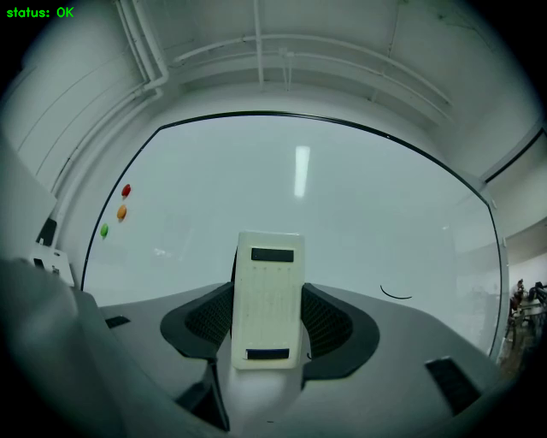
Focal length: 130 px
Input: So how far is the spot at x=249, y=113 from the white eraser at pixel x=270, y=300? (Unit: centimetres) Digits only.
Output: 33.8
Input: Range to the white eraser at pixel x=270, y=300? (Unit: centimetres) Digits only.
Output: 8.2
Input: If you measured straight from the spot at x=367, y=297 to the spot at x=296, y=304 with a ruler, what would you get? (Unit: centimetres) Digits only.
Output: 8.9
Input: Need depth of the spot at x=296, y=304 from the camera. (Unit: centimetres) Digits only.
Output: 8.4
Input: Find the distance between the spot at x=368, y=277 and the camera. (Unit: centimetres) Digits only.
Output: 10.9
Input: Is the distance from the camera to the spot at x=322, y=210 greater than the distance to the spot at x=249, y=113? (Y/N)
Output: N
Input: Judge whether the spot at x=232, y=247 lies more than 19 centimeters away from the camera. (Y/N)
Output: N
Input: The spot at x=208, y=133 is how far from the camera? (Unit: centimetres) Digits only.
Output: 22.4
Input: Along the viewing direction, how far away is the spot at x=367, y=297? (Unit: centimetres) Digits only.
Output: 10.6
